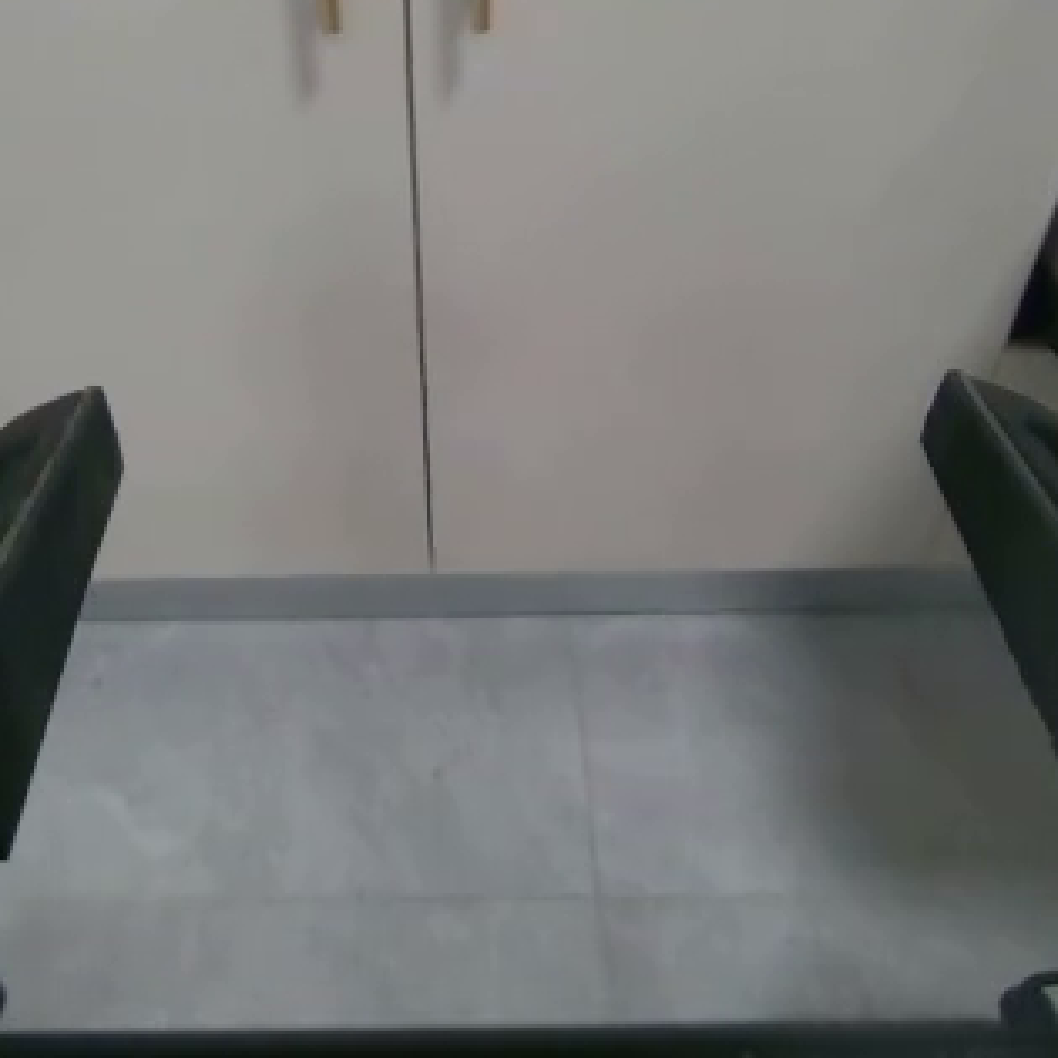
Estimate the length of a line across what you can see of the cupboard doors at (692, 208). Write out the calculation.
Actual size ≈ 40.2 cm
Opposite edges: (418, 208), (1052, 208)
Apparent size = 1052 - 418 = 634 px
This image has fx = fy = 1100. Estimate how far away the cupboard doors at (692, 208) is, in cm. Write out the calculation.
Distance = focal length · actual size / apparent size = 1100 · 40.2 / 634 = 69.7 cm
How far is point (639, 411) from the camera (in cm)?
80.4
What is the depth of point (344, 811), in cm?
89.4
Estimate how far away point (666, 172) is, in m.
0.674
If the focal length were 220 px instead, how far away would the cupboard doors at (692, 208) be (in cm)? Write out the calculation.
Distance = focal length · actual size / apparent size = 220 · 40.2 / 634 = 13.9 cm
